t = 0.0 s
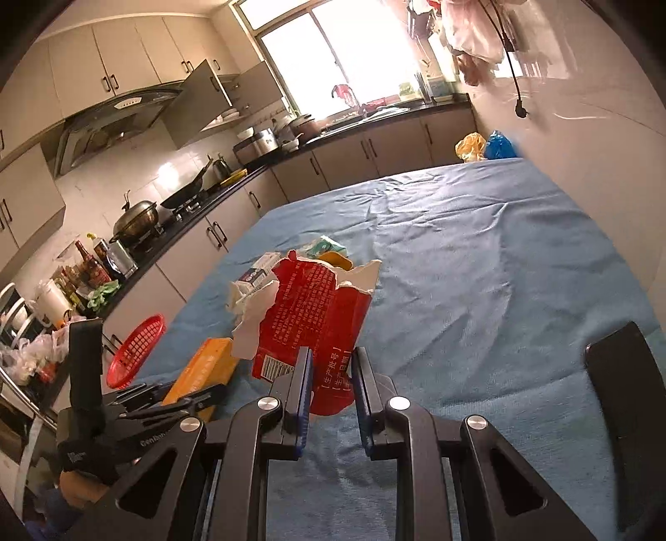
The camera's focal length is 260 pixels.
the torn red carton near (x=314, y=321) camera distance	5 inches
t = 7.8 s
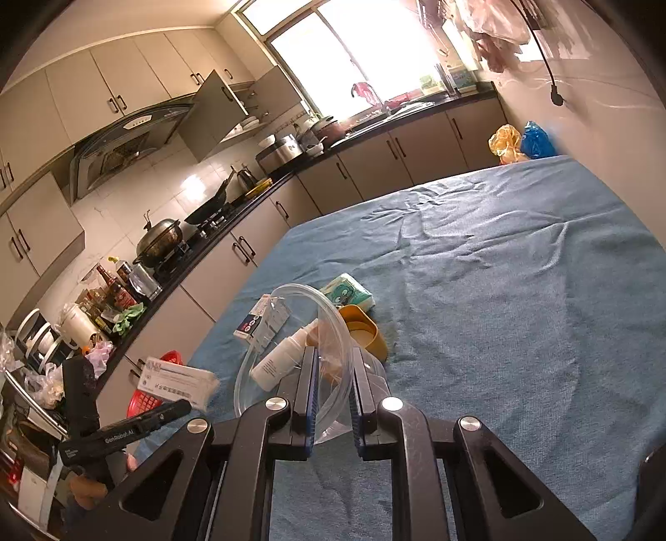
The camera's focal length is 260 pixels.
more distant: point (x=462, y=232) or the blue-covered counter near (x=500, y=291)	point (x=462, y=232)
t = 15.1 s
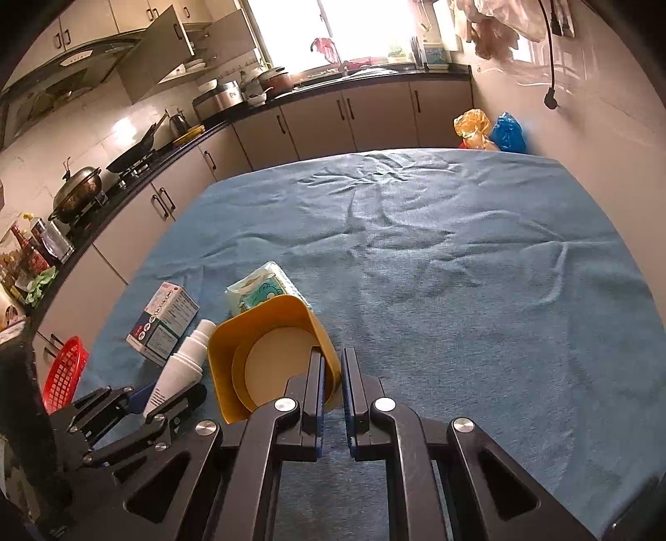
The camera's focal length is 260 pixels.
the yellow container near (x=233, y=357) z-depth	6 inches
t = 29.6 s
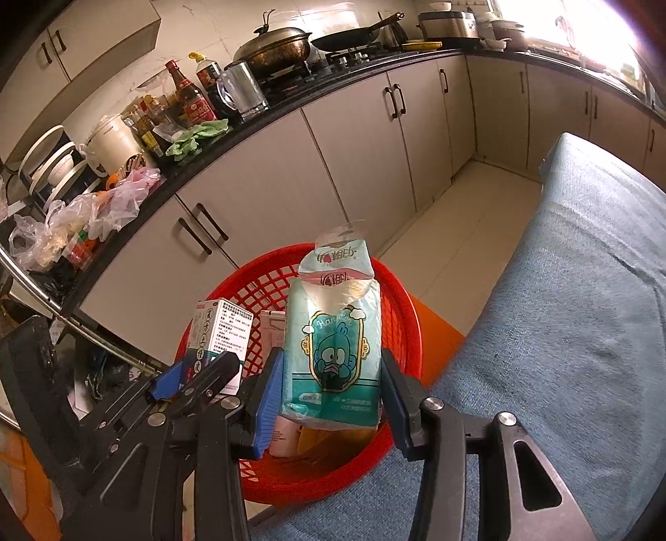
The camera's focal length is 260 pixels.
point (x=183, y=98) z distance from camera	20 inches
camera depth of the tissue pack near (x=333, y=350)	4 inches
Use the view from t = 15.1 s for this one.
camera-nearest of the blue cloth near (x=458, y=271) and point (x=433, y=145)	the blue cloth near (x=458, y=271)
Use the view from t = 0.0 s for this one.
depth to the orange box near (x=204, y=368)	9 inches
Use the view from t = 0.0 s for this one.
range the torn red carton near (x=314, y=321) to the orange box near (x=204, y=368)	6 inches
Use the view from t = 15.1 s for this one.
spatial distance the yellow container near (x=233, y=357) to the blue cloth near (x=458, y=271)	7 inches
